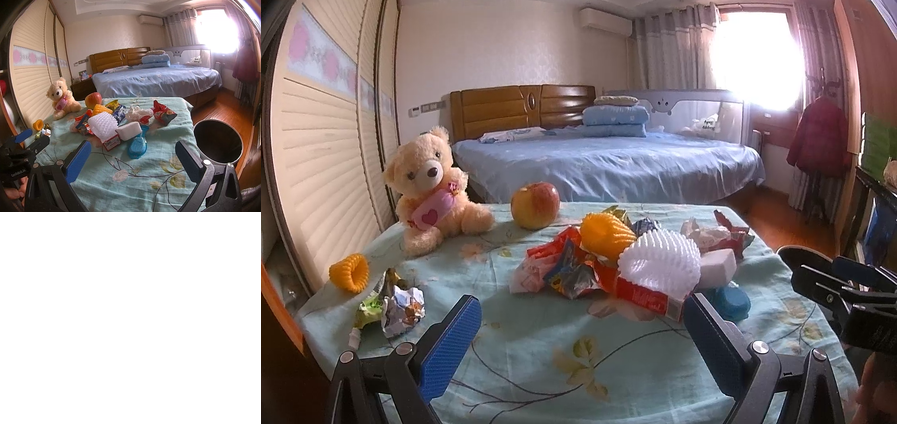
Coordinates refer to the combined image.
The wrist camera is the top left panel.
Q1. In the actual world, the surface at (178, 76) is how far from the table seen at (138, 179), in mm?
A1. 874

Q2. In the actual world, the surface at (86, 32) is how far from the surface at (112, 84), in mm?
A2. 2353

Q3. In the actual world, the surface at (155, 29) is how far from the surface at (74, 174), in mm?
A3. 3602

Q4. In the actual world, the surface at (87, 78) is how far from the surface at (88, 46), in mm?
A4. 858

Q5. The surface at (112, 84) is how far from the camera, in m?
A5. 0.671

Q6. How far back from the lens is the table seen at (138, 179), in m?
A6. 0.160

